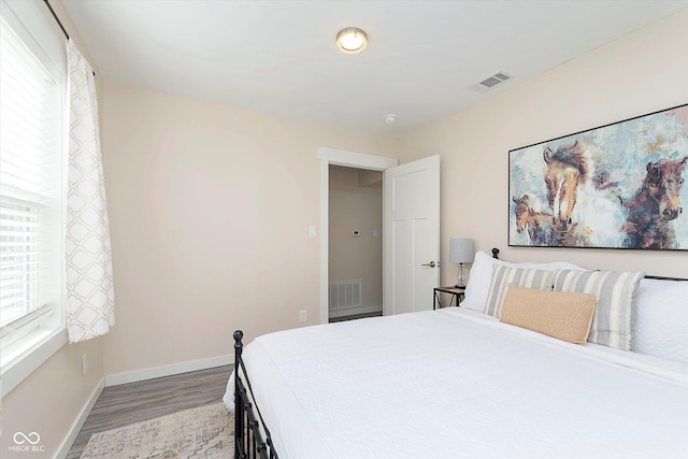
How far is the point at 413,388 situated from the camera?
1152mm

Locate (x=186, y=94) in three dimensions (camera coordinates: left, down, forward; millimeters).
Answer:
(1396, -1201, 2760)

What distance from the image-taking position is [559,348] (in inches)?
61.7

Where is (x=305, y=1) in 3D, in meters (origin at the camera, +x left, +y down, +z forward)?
(0.20, -1.22, 1.67)

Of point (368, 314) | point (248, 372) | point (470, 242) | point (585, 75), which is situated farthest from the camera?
point (368, 314)

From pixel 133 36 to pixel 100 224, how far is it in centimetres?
120

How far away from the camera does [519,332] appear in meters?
1.78

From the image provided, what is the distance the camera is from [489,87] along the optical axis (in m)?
2.61

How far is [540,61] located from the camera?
7.30 ft

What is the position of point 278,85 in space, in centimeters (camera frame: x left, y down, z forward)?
(54, -119, 258)

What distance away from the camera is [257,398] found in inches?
51.7

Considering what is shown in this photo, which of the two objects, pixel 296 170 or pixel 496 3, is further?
pixel 296 170

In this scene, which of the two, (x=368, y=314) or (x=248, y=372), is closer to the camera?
(x=248, y=372)

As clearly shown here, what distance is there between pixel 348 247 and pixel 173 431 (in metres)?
3.42

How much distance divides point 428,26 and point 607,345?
2003 mm

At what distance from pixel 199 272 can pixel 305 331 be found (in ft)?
5.00

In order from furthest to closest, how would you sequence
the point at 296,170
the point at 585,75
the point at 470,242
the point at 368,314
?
the point at 368,314 > the point at 296,170 > the point at 470,242 > the point at 585,75

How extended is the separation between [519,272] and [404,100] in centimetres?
178

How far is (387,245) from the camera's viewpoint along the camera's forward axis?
150 inches

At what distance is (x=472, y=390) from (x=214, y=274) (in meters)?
2.46

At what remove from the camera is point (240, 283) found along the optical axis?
303 cm

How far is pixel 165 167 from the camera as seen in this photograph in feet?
8.96

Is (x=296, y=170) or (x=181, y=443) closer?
(x=181, y=443)
